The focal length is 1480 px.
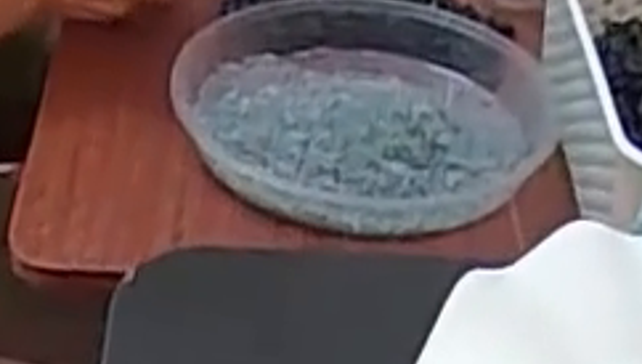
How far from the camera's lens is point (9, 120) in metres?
1.238

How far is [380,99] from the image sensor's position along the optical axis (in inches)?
36.38

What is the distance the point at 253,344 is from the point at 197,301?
0.027 metres

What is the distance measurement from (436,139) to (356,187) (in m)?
0.077

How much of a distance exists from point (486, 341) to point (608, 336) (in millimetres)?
45

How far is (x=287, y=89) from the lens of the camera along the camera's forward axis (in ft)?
3.166

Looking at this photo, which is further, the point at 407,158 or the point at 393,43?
the point at 393,43

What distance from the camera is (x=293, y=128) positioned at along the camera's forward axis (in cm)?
92.1

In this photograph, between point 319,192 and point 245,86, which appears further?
point 245,86

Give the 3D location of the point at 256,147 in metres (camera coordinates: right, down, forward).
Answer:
(-0.041, -0.022, 0.935)

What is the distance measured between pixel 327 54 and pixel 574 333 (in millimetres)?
607

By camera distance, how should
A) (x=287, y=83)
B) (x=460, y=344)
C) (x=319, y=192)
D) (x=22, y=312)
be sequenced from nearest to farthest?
(x=460, y=344) < (x=319, y=192) < (x=287, y=83) < (x=22, y=312)

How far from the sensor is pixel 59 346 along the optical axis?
3.738ft

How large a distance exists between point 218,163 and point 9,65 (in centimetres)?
33.9

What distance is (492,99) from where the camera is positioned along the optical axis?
1001 mm

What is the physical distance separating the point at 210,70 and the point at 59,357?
28.3 cm

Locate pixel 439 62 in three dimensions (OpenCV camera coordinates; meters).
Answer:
(0.084, -0.085, 1.050)

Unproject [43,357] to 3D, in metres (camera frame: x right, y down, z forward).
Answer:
(-0.212, 0.134, 1.150)

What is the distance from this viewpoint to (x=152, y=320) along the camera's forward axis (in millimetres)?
448

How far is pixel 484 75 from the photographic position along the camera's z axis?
3.354ft

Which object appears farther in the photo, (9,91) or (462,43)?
(9,91)

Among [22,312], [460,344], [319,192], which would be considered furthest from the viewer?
[22,312]

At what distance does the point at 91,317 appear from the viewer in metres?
1.119
